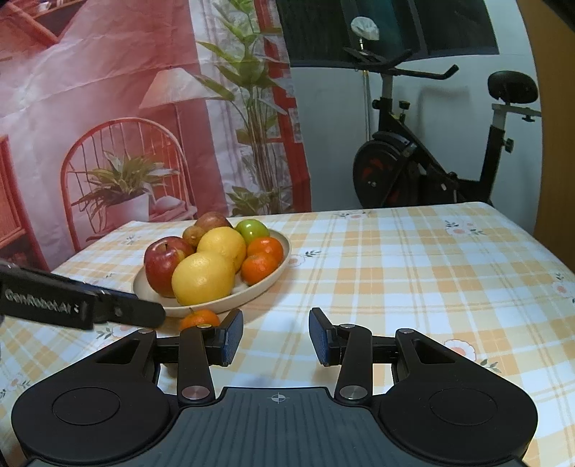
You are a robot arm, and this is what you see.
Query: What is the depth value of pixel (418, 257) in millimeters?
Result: Roughly 275 millimetres.
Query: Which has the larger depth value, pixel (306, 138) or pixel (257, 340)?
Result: That would be pixel (306, 138).
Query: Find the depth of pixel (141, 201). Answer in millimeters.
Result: It's about 735 millimetres away.
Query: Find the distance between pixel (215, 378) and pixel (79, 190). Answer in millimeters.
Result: The distance is about 724 millimetres.
